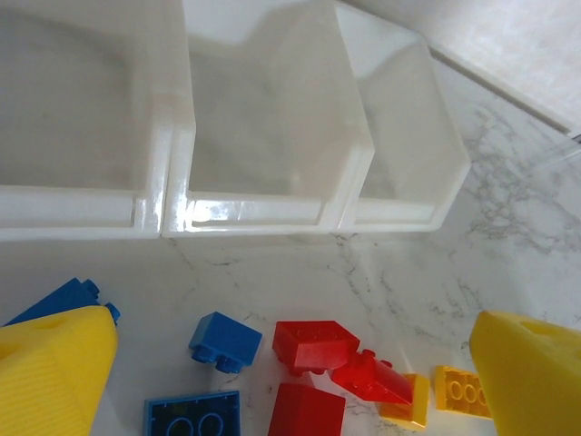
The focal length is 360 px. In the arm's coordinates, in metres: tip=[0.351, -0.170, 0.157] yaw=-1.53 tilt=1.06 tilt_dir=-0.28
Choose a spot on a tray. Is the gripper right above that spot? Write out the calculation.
Tray: at (172, 213)
Spot straight below the gripper: (171, 359)
Offset right in the picture ≈ -0.020 m
Offset up in the picture ≈ 0.075 m
Picture right, in the arm's axes = (cos(yaw), sin(yaw)) = (cos(-1.53), sin(-1.53)) = (0.041, -0.999)
Picture up, in the arm's axes = (-sin(yaw), cos(yaw)) = (0.999, 0.041)
Move = offset right × picture right + offset up × picture up = -0.020 × (0.041, -0.999) + 0.075 × (0.999, 0.041) = (0.074, 0.023) m
Goal = tip + move = (0.351, -0.170) + (0.074, 0.023) = (0.425, -0.147) m
Distance to move = √(0.074² + 0.023²) = 0.077 m
Lined up (within 0.02 m)? 0.077 ≥ 0.02, so no
